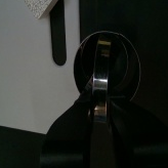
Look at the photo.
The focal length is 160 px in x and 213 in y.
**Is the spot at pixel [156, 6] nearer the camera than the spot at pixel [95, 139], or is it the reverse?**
The spot at pixel [156, 6].

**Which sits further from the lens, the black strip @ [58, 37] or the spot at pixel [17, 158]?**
The spot at pixel [17, 158].

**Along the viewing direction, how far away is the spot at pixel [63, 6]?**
Roughly 0.202 metres.

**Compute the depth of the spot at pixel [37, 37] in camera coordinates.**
Roughly 0.228 metres.

